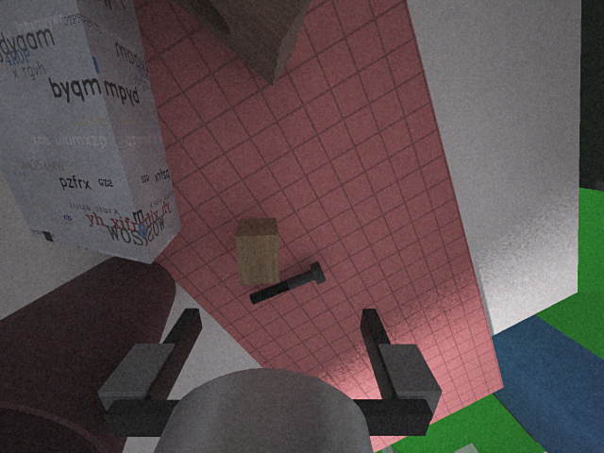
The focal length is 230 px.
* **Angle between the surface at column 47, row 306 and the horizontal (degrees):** 84
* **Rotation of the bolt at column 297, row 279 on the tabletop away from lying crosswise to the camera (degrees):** 20
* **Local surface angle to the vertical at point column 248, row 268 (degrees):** 90
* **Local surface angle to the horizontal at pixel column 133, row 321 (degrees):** 83
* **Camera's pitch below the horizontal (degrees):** 67
